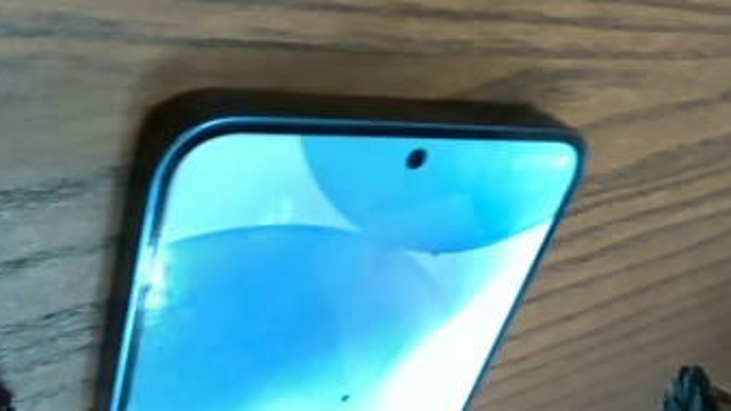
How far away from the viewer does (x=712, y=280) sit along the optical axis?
203 mm

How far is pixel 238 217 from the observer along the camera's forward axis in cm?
9.1

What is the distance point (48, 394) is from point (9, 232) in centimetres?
3.0

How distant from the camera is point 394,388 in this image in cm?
13.2

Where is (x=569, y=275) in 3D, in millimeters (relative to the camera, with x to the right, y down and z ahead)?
(45, 16, 160)

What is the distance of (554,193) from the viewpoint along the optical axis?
12.3 centimetres

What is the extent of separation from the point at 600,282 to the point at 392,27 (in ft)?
0.323

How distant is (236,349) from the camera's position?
0.344ft

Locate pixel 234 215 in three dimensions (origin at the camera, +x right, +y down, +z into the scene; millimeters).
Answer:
(-17, 1, 91)

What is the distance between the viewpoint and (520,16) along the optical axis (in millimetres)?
109

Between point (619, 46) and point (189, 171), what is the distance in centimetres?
8.2

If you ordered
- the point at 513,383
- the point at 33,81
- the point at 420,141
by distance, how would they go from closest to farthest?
1. the point at 33,81
2. the point at 420,141
3. the point at 513,383

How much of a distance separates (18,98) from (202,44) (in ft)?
0.072

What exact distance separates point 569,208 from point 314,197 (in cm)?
6.9

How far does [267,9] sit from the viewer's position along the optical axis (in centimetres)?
8.6

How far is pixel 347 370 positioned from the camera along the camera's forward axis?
12.1 centimetres

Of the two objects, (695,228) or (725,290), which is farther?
(725,290)

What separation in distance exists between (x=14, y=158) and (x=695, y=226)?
0.520 feet

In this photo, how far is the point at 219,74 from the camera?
0.088 metres

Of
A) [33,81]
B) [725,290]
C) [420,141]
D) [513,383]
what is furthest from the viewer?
[725,290]

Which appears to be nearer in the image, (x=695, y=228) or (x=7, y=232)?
(x=7, y=232)

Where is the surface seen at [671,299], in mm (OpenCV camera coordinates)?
(83, 25, 195)

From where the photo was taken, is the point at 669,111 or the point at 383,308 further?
the point at 669,111
